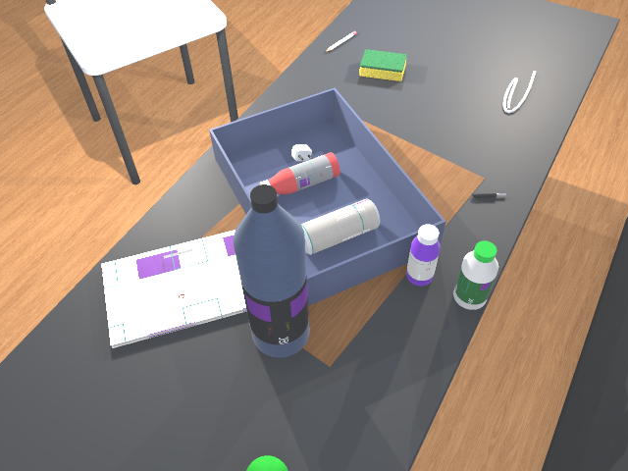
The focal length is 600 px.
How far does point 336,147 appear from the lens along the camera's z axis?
115.9cm

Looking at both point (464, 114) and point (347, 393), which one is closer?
point (347, 393)

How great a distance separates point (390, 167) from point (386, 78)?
1.061ft

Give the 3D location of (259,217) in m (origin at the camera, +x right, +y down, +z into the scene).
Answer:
(-0.062, -0.021, 0.678)

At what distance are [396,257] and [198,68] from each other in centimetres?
165.8

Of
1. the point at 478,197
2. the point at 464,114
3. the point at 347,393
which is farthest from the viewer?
the point at 464,114

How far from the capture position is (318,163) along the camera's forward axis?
3.509 feet

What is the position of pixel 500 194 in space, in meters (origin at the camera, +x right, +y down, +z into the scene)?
(0.334, -0.073, 1.071)

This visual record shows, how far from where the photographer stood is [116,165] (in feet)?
6.61

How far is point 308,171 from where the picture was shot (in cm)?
106.2

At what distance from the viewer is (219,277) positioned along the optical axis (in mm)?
966

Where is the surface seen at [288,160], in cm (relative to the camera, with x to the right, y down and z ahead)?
(-4.8, -14.4, 114.0)

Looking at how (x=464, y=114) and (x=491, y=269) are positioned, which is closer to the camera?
(x=491, y=269)

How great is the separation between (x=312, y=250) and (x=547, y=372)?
2.846 feet

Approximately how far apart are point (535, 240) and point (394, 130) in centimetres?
79.8

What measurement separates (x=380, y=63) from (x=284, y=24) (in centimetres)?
137.4

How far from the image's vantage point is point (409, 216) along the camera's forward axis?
1047 mm

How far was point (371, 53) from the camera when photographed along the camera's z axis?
1.30 meters

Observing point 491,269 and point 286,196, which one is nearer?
point 491,269

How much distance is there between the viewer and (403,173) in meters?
1.01

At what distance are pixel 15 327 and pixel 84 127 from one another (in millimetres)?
824

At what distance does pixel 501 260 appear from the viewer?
989mm

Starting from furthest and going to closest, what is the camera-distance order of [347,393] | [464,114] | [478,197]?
[464,114], [478,197], [347,393]
